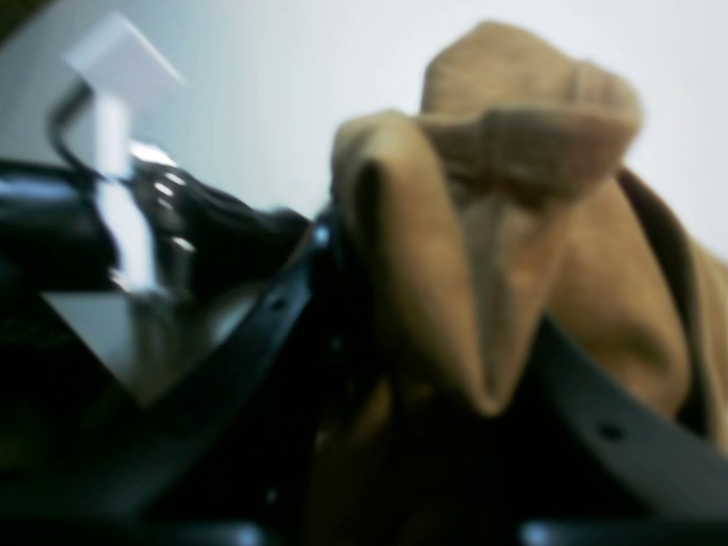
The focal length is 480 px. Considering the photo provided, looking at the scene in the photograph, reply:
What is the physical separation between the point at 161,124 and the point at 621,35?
343 millimetres

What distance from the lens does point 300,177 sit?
12.63 inches

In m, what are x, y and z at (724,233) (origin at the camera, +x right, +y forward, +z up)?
(0.187, 0.232, 0.021)

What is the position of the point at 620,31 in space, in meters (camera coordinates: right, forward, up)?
(0.175, 0.308, 0.164)

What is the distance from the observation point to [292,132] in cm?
34.2

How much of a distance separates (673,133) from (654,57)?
6.4 cm

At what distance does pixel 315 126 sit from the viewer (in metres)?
0.34

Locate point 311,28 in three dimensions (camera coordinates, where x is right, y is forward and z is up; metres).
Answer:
(-0.042, 0.392, 0.201)

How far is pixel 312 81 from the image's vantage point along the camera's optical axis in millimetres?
362

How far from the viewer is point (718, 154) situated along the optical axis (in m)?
0.25

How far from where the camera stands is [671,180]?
252 mm

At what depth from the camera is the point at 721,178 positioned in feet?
0.81

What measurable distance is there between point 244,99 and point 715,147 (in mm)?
320

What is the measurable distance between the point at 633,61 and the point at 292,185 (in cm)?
23.8

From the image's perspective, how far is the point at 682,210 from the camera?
0.799 feet

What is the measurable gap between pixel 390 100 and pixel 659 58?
178 millimetres

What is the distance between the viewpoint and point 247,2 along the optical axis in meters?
0.44
